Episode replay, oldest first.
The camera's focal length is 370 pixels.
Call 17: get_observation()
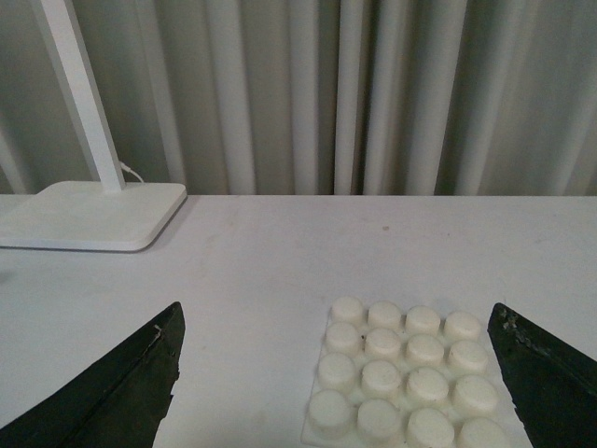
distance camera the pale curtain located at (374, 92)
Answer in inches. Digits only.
20.2
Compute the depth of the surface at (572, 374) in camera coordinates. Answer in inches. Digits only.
2.9
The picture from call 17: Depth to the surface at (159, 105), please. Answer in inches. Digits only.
21.5
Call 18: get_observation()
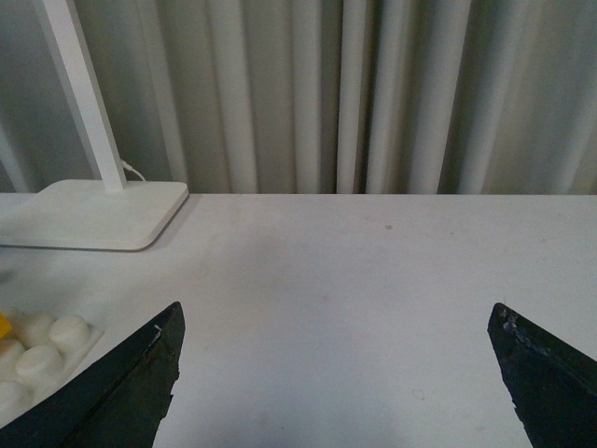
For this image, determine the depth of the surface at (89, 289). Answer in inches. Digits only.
15.3
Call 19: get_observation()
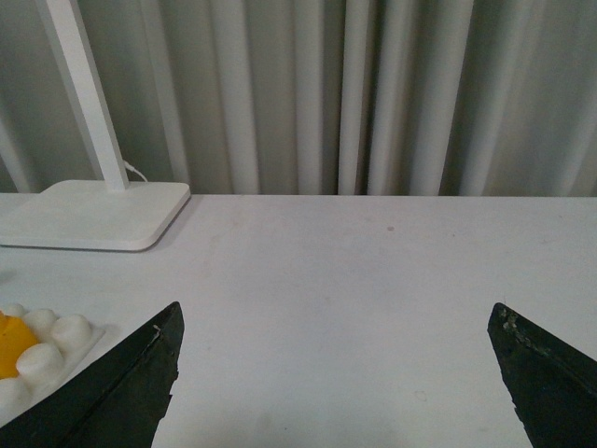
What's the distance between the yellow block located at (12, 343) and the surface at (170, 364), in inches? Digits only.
10.1
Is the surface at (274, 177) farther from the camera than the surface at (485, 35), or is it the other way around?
surface at (274, 177)
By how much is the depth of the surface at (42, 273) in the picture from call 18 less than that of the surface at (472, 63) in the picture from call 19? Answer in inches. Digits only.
3.2
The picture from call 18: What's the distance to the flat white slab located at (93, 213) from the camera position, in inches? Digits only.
19.7
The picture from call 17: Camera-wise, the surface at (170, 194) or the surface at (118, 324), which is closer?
surface at (118, 324)
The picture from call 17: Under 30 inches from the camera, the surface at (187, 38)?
yes
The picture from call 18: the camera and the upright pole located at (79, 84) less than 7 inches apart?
no
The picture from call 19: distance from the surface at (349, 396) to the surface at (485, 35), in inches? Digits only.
18.5
